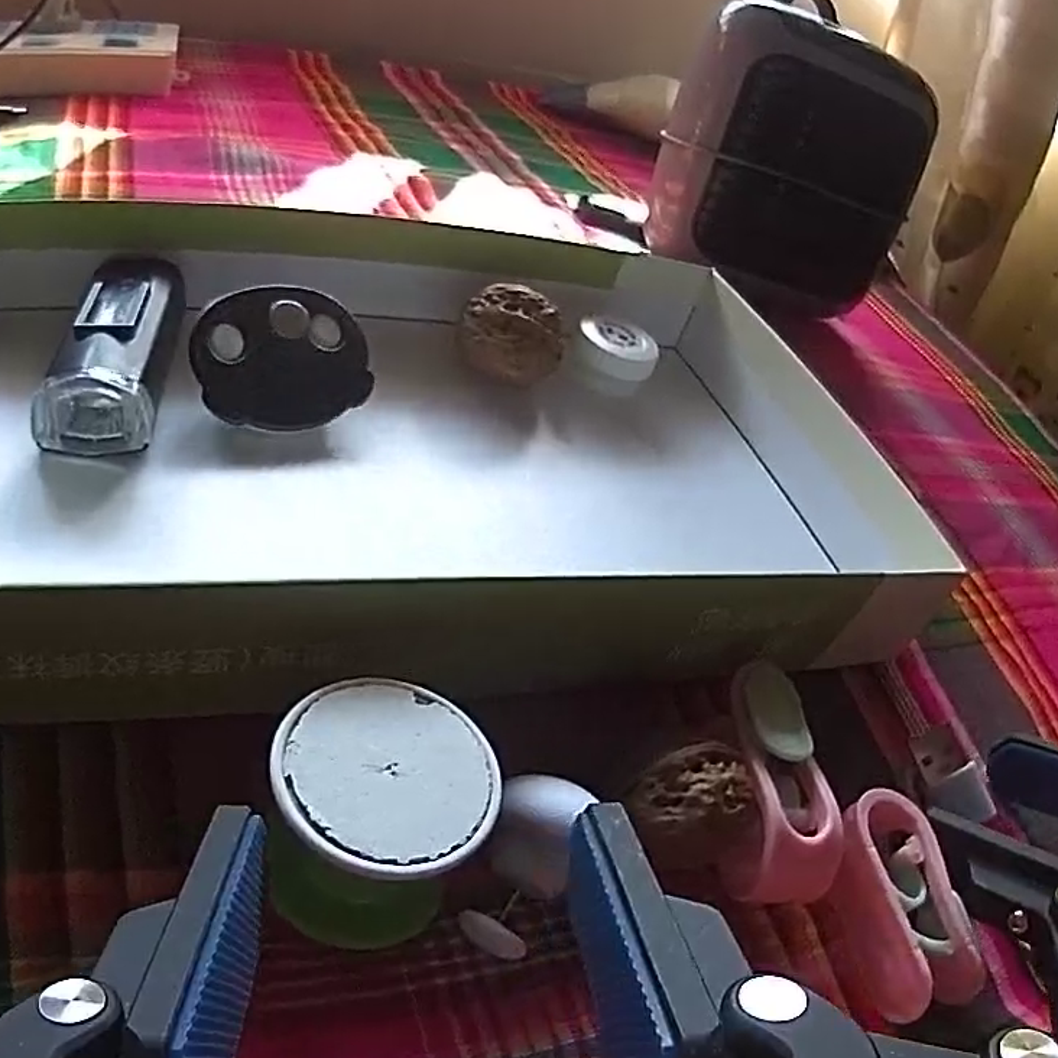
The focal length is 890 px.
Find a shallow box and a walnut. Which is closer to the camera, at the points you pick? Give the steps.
Shallow box: pixel (470, 536), depth ≈ 21.0 cm
Walnut: pixel (509, 327), depth ≈ 24.1 cm
Comparison: 21.0 < 24.1
Closer: shallow box
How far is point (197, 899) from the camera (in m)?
0.10
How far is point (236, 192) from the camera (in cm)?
31.4
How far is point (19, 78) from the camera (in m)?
0.35
